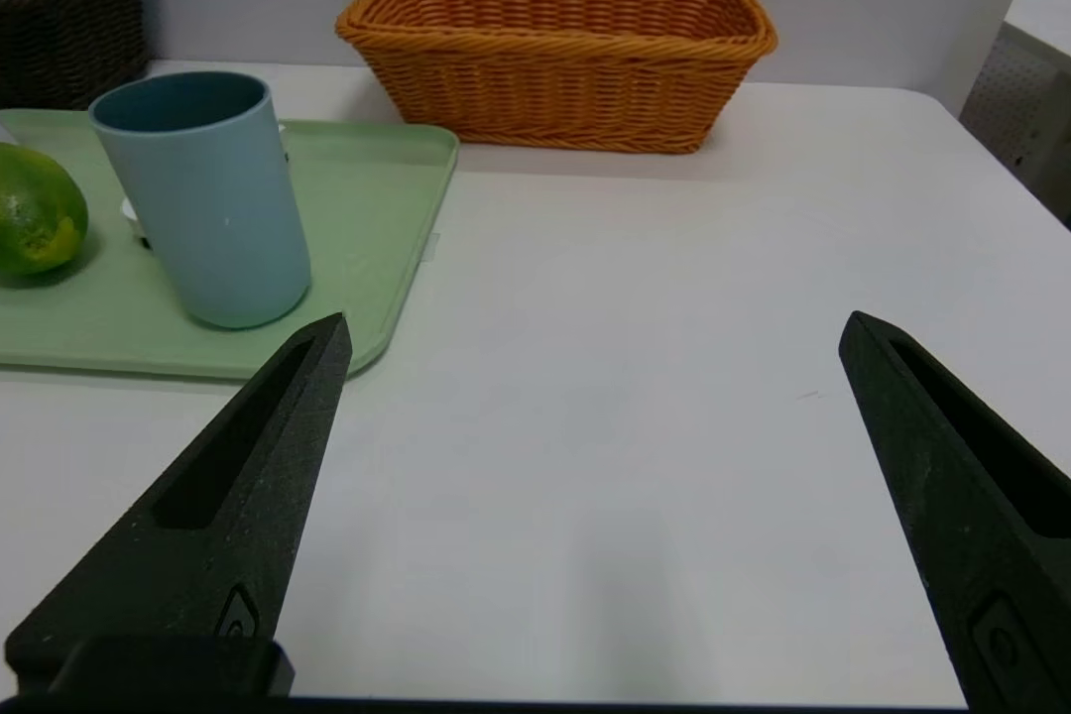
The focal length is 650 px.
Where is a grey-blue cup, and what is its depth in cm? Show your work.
Position in the image: (248, 284)
Edges: (172, 74), (237, 327)
Size in pixels = √((237 - 172)² + (327 - 74)²) = 261 px
Physical size ≈ 12.0 cm
Depth = focal length · physical size / size in pixels = 650 · 12.0 / 261 = 29.9 cm
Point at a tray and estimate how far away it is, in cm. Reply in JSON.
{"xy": [93, 315], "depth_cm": 33.2}
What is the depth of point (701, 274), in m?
0.37
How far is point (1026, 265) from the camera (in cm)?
38.0
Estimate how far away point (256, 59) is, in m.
0.62
